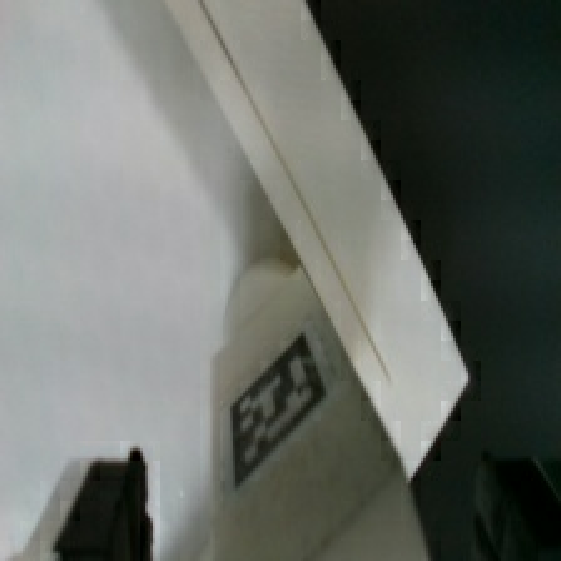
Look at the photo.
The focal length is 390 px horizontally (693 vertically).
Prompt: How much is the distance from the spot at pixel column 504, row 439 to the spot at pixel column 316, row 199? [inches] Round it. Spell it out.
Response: five inches

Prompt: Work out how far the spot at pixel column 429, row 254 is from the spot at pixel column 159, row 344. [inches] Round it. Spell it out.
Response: four inches

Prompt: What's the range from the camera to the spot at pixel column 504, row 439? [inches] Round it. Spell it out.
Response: seven inches

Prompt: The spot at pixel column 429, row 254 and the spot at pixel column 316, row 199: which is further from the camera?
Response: the spot at pixel column 429, row 254

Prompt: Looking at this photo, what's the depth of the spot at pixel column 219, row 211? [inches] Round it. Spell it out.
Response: five inches

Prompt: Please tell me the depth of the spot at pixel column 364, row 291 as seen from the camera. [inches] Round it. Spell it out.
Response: five inches

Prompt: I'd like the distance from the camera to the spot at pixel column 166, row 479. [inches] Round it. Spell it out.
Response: six inches

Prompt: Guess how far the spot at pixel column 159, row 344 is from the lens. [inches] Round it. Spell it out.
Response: five inches

